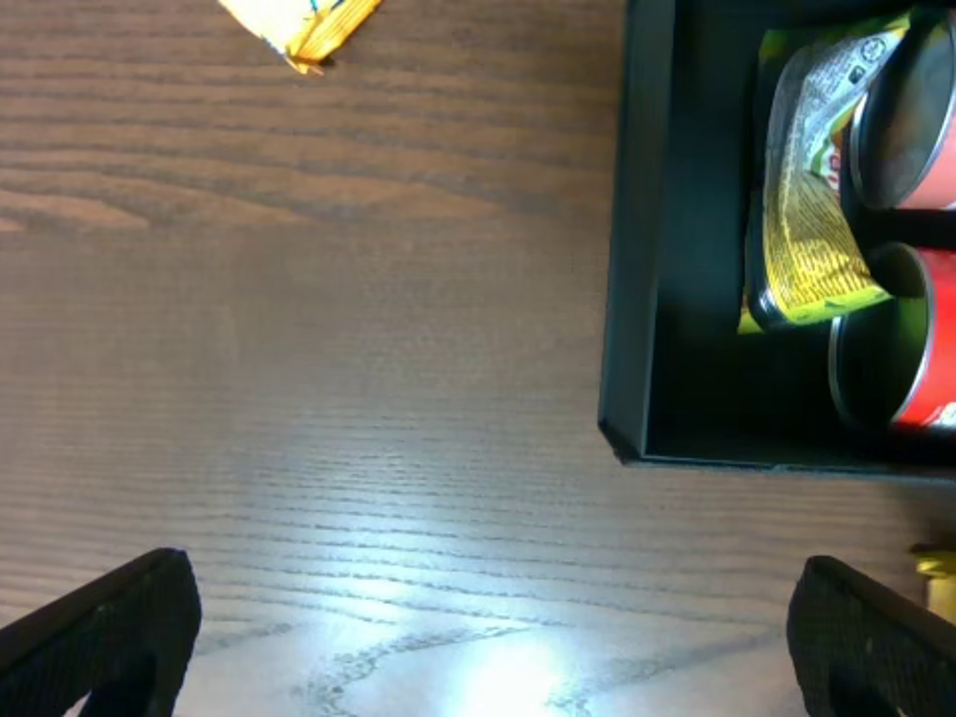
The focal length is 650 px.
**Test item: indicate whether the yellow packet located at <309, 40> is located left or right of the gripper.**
Left

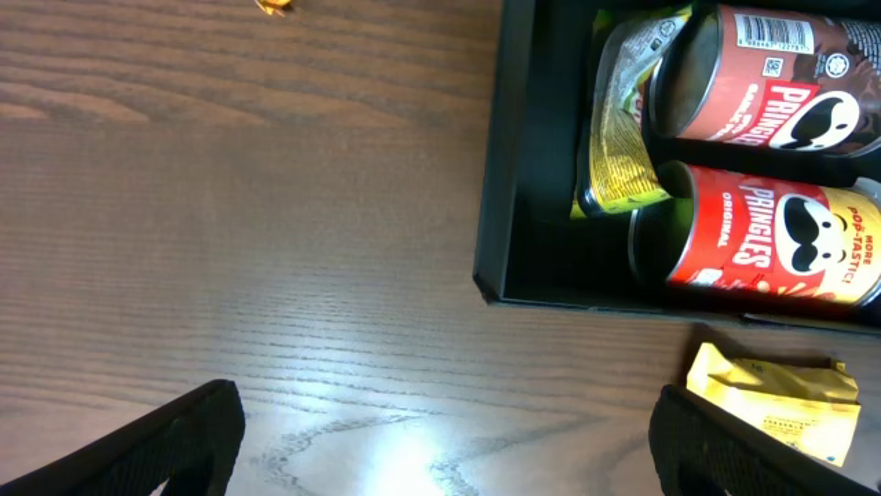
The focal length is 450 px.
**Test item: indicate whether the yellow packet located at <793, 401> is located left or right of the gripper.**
Right

